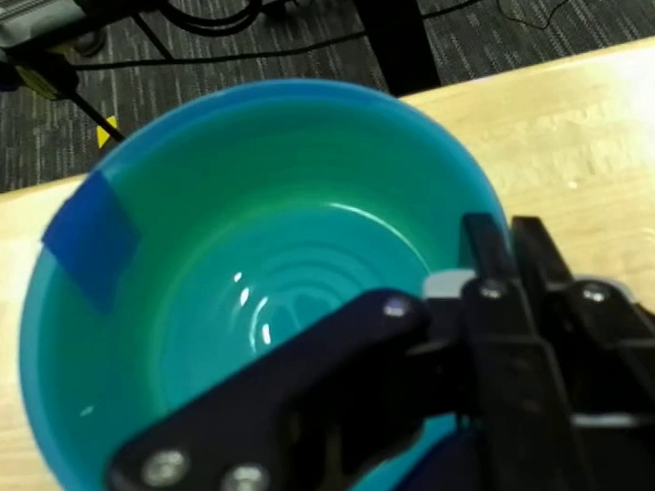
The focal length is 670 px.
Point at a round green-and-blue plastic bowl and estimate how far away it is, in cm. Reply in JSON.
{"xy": [239, 225], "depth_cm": 20.9}
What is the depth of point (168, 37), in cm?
171.6
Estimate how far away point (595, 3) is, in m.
1.437
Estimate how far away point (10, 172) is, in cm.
164.3
